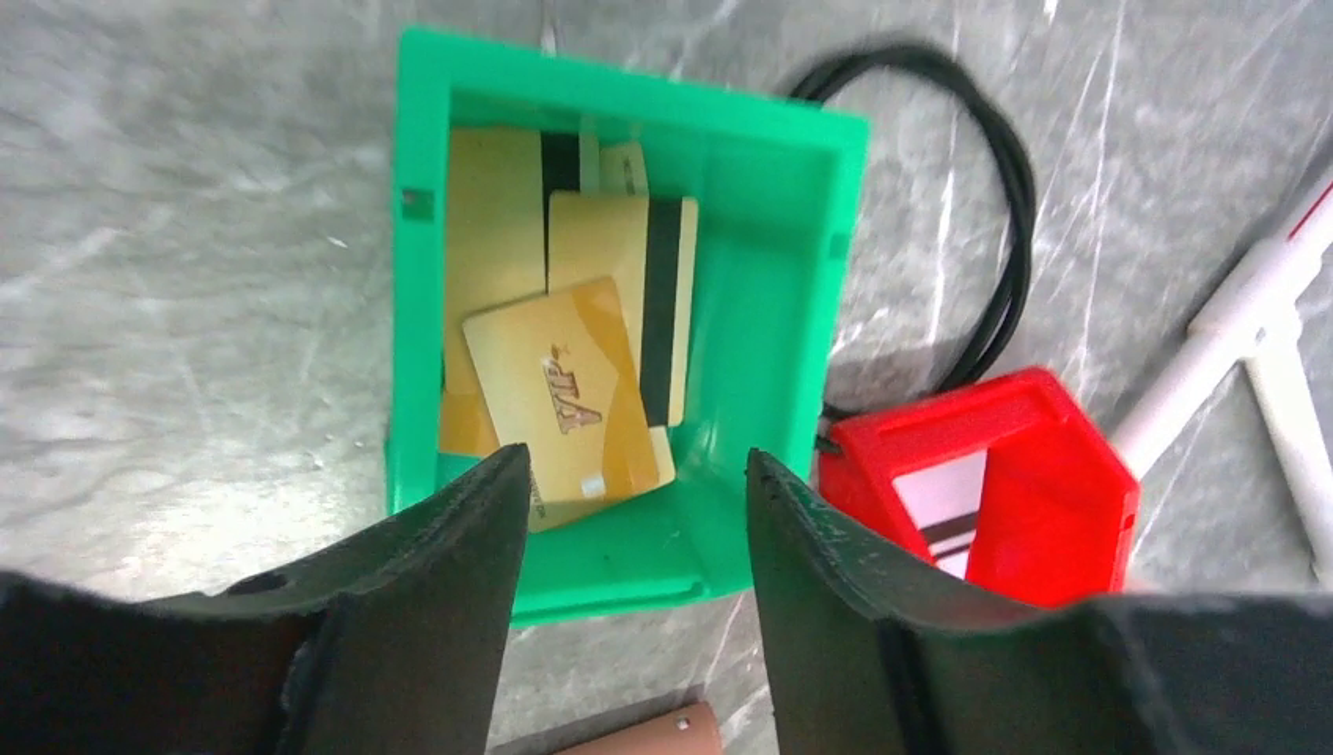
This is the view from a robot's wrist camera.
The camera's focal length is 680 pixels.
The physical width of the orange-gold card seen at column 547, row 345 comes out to 5.4 cm.
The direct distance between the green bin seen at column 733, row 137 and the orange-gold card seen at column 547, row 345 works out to 9.9 cm.
